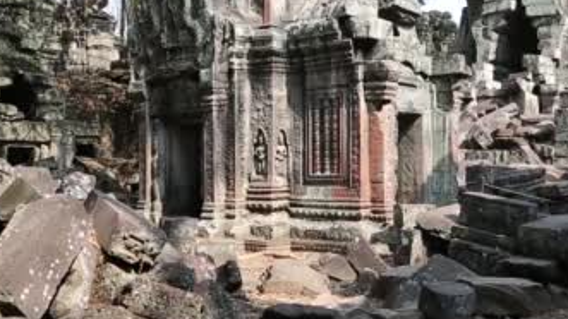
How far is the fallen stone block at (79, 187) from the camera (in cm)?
636.3
